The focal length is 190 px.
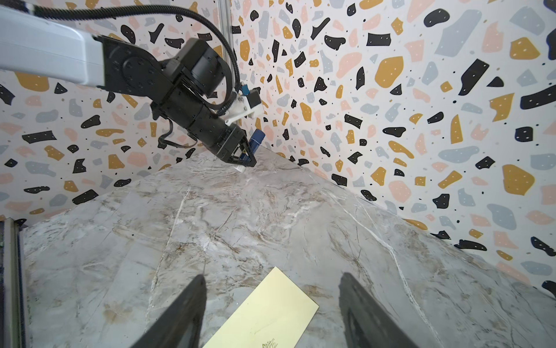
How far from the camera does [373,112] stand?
20.32 inches

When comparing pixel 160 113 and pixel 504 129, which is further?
pixel 504 129

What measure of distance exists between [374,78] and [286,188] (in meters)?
0.369

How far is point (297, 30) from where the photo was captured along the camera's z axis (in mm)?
566

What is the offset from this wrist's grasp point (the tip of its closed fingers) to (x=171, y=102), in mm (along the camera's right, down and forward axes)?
(-160, -153, 213)

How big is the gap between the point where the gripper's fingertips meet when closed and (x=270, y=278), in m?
0.345

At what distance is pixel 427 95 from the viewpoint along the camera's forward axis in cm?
42.7

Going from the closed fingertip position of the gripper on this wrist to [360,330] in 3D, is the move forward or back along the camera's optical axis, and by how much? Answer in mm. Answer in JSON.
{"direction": "back", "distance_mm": 18}

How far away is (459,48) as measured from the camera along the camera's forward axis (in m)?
0.370

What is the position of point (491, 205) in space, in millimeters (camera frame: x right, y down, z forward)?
(474, 66, 423)

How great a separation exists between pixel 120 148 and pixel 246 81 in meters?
0.495

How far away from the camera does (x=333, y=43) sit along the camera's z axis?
1.693 feet

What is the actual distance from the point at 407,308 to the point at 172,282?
0.459 meters

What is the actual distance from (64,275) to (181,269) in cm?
23.4

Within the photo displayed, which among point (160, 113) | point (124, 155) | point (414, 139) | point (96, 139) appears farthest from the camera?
point (124, 155)

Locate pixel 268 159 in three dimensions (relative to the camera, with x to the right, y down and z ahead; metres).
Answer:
(-0.019, -0.049, 0.763)

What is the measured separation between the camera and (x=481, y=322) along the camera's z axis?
0.354 meters

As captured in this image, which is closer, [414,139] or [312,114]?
[414,139]

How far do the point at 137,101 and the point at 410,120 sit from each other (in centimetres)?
78.6

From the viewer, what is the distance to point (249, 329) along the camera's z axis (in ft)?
1.102

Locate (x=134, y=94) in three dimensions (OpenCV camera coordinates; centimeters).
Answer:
(-18.9, -9.9, 26.5)

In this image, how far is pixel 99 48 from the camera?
0.229 m

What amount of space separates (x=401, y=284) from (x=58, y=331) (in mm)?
632

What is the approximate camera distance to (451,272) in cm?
42.4

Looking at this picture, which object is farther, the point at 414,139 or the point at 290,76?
the point at 290,76

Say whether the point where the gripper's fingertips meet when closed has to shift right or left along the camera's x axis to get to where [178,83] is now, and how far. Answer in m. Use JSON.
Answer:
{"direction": "left", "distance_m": 0.150}

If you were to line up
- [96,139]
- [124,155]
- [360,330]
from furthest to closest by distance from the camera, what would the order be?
[124,155] > [96,139] > [360,330]
